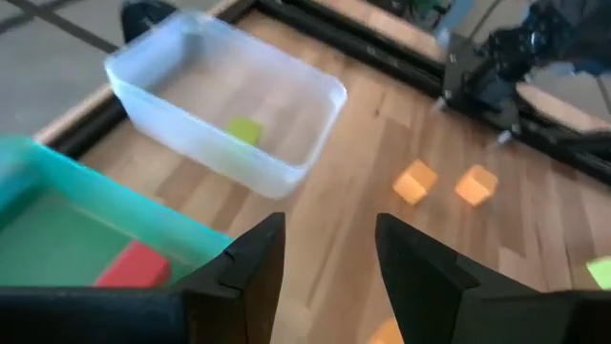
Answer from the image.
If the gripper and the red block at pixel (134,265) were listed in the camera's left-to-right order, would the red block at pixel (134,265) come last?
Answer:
no
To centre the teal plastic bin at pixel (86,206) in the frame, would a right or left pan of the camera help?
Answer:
left
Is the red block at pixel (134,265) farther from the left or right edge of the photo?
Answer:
right
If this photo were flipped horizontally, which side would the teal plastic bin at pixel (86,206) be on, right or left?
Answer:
right
